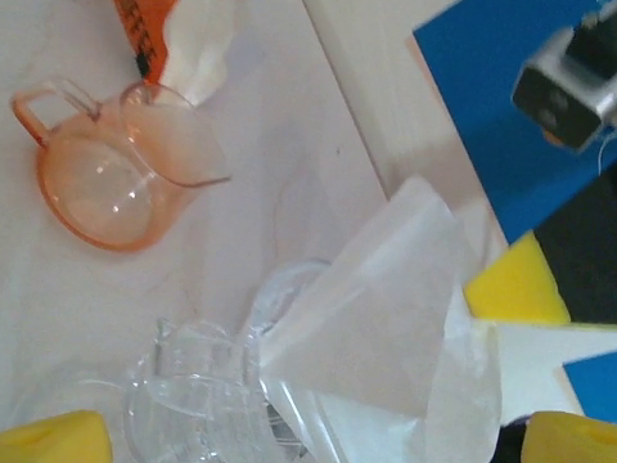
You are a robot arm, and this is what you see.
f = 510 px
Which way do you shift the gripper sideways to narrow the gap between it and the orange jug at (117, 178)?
left
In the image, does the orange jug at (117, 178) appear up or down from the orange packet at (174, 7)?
down
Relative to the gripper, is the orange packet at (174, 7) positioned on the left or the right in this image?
left
